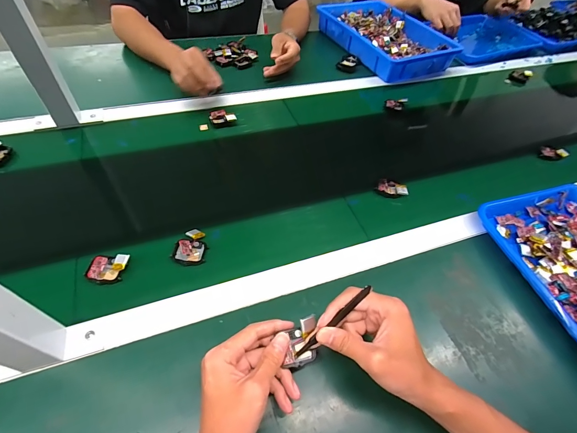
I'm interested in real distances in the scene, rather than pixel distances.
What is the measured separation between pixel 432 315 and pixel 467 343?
2.00 inches

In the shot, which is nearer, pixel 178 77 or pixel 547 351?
pixel 547 351

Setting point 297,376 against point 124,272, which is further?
point 124,272

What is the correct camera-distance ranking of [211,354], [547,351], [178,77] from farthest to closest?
[178,77] → [547,351] → [211,354]

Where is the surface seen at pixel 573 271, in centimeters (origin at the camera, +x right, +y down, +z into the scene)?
(43.0, 8.3, 47.0)

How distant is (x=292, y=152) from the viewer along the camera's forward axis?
65.9 centimetres

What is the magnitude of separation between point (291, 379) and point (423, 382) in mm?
128

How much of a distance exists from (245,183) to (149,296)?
33.2cm

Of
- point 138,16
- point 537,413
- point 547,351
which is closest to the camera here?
point 537,413

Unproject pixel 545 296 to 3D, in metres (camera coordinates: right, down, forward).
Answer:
(0.352, 0.109, 0.426)

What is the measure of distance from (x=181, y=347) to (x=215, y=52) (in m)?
0.704

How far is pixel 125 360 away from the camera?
35.1 cm

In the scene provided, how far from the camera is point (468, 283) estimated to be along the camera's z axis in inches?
17.91

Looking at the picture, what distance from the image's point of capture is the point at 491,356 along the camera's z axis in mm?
393

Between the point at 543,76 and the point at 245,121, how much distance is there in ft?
5.936

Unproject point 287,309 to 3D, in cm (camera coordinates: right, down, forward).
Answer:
(-0.2, 12.0, 40.1)

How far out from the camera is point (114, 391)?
0.332m

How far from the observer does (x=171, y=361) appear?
35.2 centimetres

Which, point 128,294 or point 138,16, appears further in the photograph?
point 138,16

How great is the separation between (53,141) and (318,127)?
515 mm

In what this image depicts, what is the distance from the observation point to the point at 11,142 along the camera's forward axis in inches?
20.91

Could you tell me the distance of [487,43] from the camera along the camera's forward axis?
3.402 ft

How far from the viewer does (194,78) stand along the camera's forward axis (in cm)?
59.9
